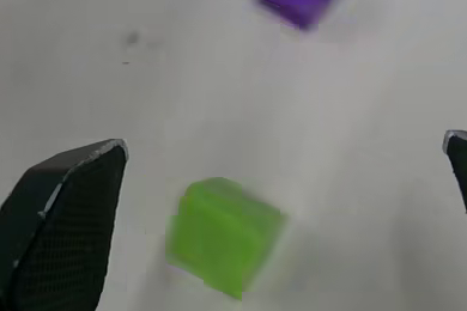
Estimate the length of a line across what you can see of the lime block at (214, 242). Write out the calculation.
Physical size ~ 3.2 cm
Edge pixels: (195, 275), (246, 191)
Apparent size = sqrt((246 - 195)**2 + (275 - 191)**2) = 98 px
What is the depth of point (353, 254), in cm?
14.8
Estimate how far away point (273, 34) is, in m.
0.198
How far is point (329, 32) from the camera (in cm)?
19.7
